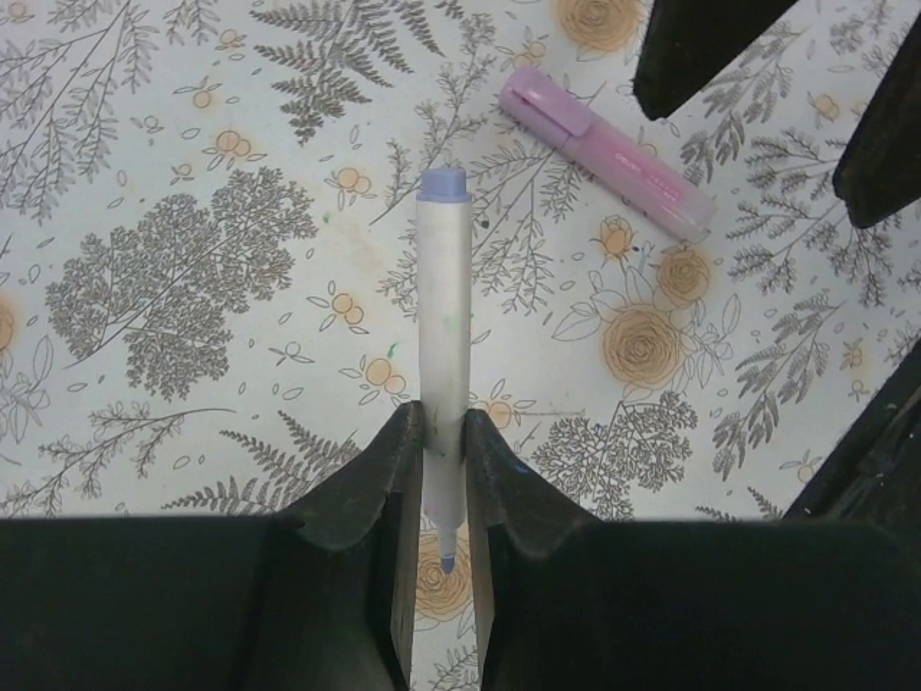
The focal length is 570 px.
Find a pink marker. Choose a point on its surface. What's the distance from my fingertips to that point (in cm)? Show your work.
Where the fingertips would meet: pixel (444, 419), depth ≈ 14.9 cm
Pink marker: pixel (567, 125), depth ≈ 26.2 cm
Ahead = object depth - fingertip depth = 26.2 - 14.9 = 11.3 cm
Right of the fingertips ≈ 5.7 cm
Down from the fingertips ≈ -12.3 cm
Distance = √(ahead² + right² + down²) = √(11.3² + 5.7² + (-12.3)²) = 17.6 cm
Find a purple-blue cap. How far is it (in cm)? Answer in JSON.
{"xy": [442, 186], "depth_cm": 12.3}
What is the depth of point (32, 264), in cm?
25.9
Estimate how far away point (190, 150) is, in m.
0.267
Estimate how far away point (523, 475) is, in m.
0.095
